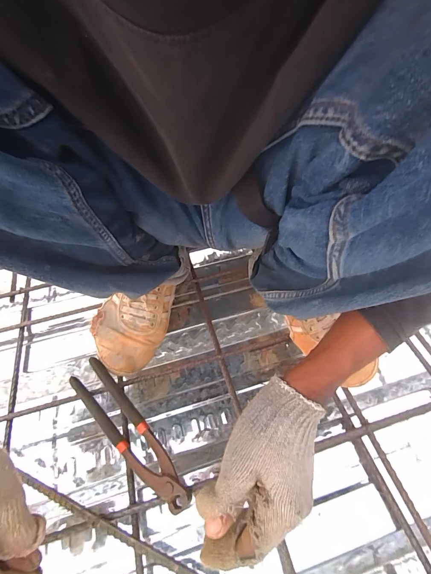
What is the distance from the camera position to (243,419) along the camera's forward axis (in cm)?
26.5

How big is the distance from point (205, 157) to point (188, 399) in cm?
38.7

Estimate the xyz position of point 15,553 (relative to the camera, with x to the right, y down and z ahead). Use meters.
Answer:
(-0.165, 0.220, 0.248)

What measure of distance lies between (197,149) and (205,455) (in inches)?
16.24

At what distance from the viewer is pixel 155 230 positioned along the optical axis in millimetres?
350

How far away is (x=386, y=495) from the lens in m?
0.35

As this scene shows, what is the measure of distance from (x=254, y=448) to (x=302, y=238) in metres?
0.17

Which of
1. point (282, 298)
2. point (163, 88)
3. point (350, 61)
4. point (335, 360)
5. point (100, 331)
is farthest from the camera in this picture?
point (100, 331)

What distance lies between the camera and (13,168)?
153mm

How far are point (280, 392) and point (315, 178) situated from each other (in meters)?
0.18

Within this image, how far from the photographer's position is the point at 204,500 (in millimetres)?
250

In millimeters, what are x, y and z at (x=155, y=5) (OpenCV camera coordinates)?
(-25, -115, 122)

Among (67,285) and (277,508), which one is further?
(67,285)

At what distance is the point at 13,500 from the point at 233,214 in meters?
0.32

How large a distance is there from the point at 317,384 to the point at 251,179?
181 mm

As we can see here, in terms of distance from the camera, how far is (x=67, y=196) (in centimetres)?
19.2

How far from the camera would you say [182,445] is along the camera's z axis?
444mm

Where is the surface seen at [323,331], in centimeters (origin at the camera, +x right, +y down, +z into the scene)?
(14.5, 6.0, 40.3)

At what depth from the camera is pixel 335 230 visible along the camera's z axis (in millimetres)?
149

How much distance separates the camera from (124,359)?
420 mm

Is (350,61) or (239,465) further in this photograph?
(239,465)

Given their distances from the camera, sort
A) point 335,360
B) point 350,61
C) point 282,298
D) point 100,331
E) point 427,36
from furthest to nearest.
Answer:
point 100,331 > point 282,298 > point 335,360 > point 350,61 > point 427,36

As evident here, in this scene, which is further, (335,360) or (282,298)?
(282,298)
